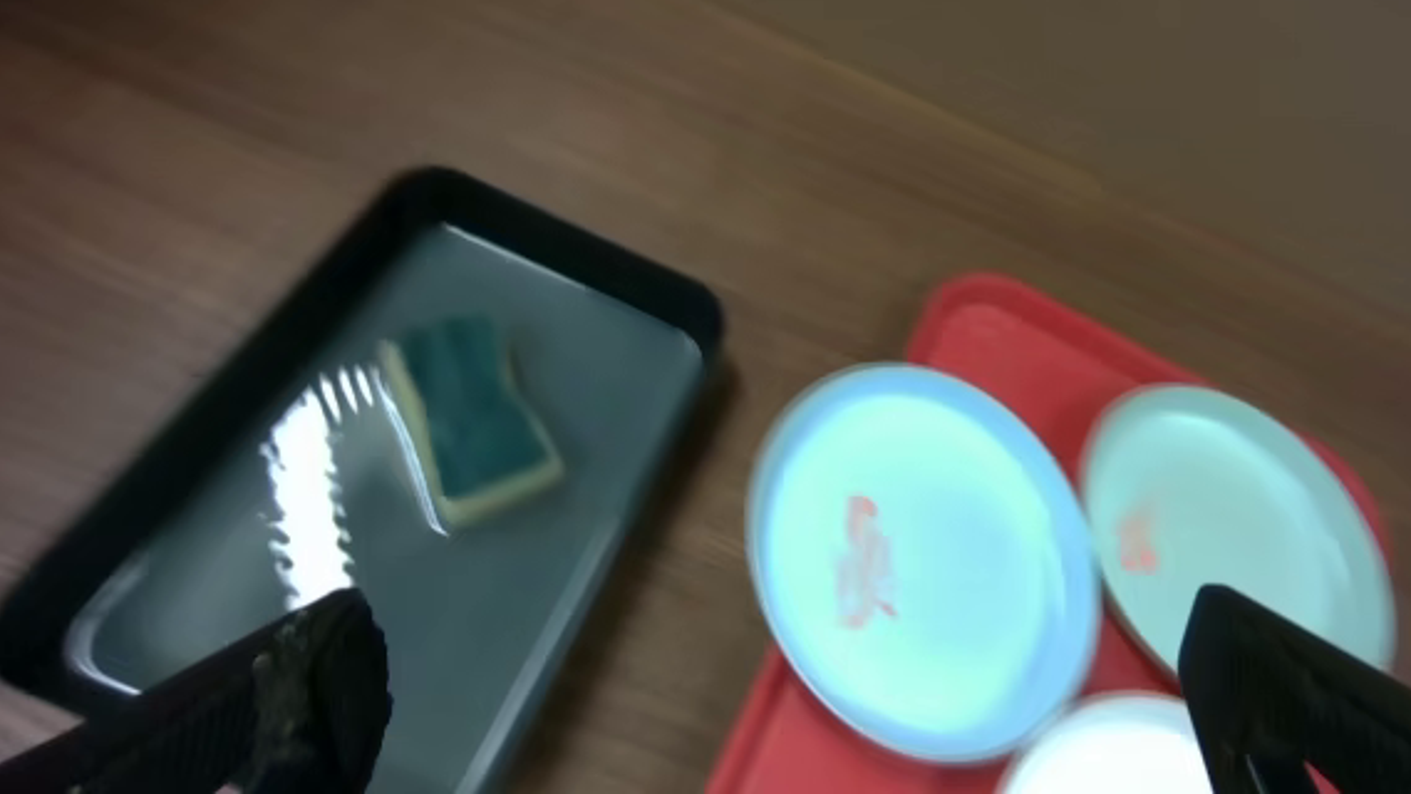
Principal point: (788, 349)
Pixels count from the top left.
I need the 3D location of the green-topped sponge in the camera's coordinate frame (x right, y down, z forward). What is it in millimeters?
(-130, 48, 352)
